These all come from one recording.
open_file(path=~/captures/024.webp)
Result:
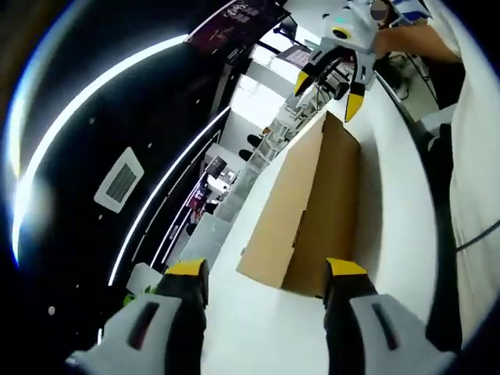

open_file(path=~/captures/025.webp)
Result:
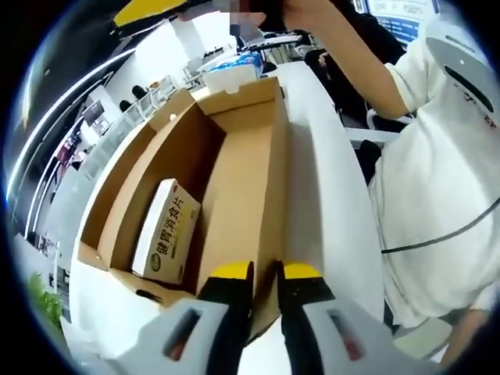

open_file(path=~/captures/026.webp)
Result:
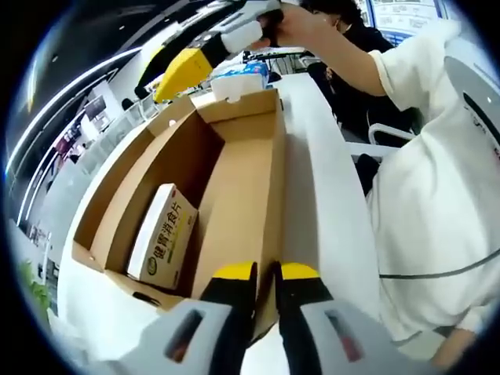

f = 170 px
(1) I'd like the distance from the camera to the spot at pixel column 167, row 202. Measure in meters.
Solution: Estimated at 0.17 metres.
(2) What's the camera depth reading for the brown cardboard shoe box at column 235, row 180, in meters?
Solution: Roughly 0.25 metres from the viewpoint.
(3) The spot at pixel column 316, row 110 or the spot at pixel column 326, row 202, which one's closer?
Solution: It looks like the spot at pixel column 326, row 202 is nearer.
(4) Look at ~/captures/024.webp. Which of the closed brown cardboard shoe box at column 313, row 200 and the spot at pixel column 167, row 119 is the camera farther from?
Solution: Looks like the spot at pixel column 167, row 119.
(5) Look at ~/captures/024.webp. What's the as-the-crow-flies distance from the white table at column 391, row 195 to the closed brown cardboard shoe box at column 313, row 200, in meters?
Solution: I'd say 0.11 metres.
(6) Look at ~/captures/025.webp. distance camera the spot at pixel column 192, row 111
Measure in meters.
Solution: 0.25 metres from the camera.
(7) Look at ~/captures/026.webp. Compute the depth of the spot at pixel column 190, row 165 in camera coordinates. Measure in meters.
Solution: 0.26 metres.
